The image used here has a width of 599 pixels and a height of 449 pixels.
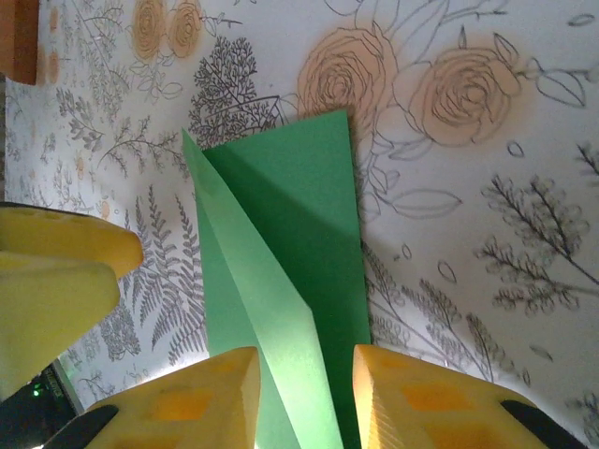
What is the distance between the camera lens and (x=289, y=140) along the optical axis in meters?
0.135

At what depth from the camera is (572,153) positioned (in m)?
0.083

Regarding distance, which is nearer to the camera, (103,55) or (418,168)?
(418,168)

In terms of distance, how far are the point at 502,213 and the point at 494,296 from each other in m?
0.022

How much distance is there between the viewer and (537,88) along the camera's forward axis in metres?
0.087

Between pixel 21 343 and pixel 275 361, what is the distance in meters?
0.081

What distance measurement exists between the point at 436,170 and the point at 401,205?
0.015 metres

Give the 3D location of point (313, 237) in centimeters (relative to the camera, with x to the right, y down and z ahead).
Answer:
(0.4, 0.5, 13.1)

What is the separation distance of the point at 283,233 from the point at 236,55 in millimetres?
82

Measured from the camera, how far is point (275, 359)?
0.139 meters

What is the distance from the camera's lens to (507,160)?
0.092 m

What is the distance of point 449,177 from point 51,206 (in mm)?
379

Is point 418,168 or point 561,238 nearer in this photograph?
point 561,238

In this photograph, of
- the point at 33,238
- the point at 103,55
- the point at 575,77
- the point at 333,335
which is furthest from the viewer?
the point at 103,55

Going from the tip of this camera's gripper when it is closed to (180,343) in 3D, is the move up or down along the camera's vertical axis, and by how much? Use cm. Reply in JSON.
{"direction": "down", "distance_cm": 3.2}

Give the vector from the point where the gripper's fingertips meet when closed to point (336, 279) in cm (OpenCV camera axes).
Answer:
(1.1, -1.7, 3.4)

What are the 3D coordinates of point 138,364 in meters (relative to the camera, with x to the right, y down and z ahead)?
(-0.109, 0.094, 0.243)

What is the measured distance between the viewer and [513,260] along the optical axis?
0.093m

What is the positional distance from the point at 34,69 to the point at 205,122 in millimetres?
297

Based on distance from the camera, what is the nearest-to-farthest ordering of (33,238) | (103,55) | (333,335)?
(333,335) < (33,238) < (103,55)

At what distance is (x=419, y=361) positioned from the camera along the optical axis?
79 millimetres

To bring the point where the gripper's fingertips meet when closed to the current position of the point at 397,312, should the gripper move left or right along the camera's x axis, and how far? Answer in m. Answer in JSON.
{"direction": "right", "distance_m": 0.029}

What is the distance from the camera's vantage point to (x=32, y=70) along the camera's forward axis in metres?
0.352

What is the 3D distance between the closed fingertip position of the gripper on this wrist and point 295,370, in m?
0.042

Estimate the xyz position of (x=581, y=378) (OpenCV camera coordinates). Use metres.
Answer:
(0.066, 0.036, 0.085)

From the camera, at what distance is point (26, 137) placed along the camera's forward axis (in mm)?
395

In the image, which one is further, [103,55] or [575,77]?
[103,55]
